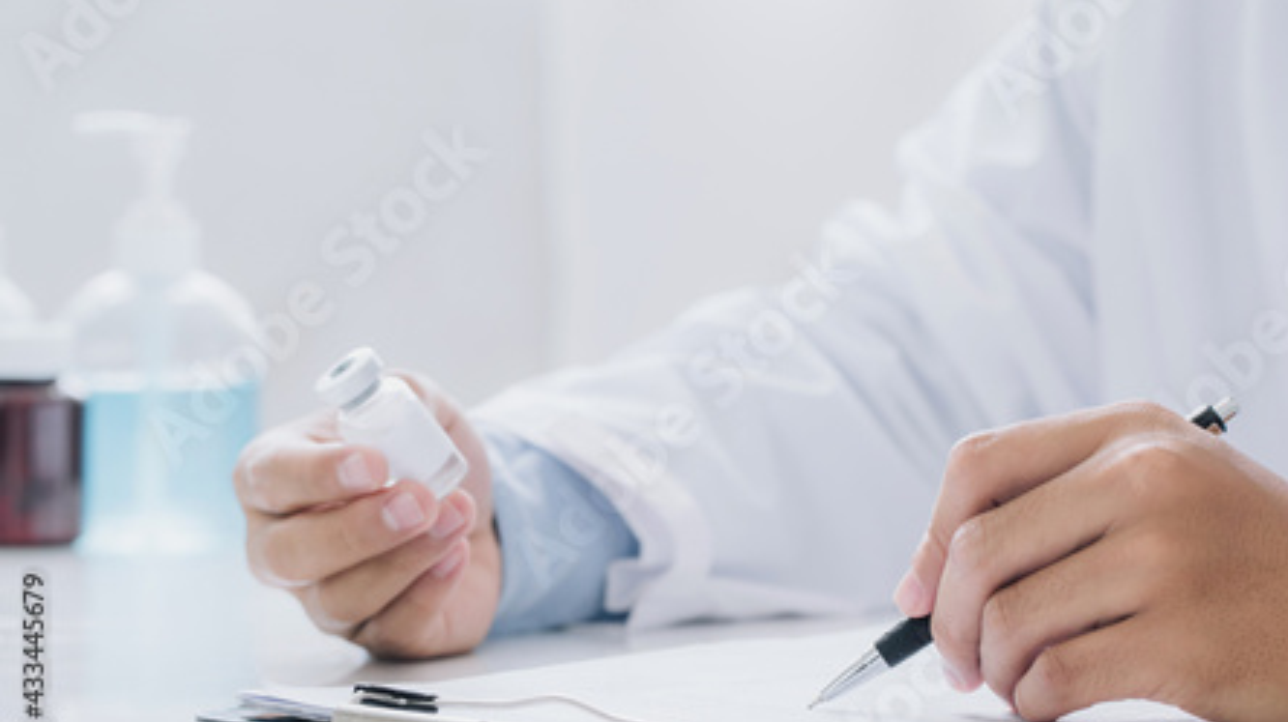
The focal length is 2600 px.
Question: Estimate the camera's range to the hand sanitizer pump bottle at (161,369).
Answer: Around 1.18 m.

Question: What distance separates the black pen at (921,627) from the camera?
Answer: Around 0.68 m.

Question: From the camera, how far is the point at (111,427)?
Answer: Around 1.18 m.

Question: please estimate depth for the point at (784,111)
Answer: Around 1.44 m.

